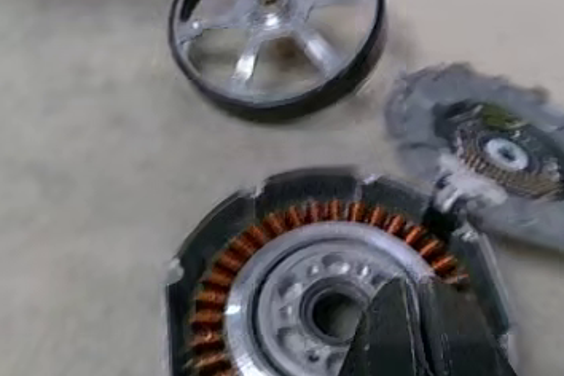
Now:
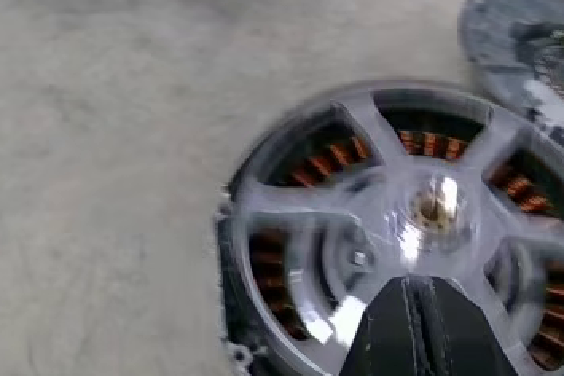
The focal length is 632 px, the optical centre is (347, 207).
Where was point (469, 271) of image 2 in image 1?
hidden
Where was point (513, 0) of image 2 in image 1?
[437, 81]
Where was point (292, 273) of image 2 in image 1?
[222, 330]
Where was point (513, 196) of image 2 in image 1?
[427, 257]
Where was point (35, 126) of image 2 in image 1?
[7, 203]
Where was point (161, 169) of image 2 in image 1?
[118, 239]
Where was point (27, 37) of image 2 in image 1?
[3, 123]
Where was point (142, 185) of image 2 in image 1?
[100, 254]
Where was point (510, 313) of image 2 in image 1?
hidden
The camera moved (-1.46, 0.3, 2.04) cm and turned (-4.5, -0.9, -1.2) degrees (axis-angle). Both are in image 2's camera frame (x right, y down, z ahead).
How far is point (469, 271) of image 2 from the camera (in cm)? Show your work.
Match in image 1: hidden, so can't triangulate
Depth ~ 11.6 cm
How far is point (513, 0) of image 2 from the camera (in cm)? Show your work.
Match in image 1: (437, 81)
Lens distortion: small
With the camera's turn undone = (437, 81) rotated by (4.5, 0.9, 1.2) degrees = (452, 30)
Shift in x = 452 - 513 = -61 px
Pixels from centre = 452 - 347 = 105 px
Depth = (focal length * move right - pixels from centre * move ahead) / shift = (632 * (-1.46) - 105 * 2.04) / (-61) = (-922.72 - 214.2) / (-61) = -1136.92 / (-61) = 18.6 cm
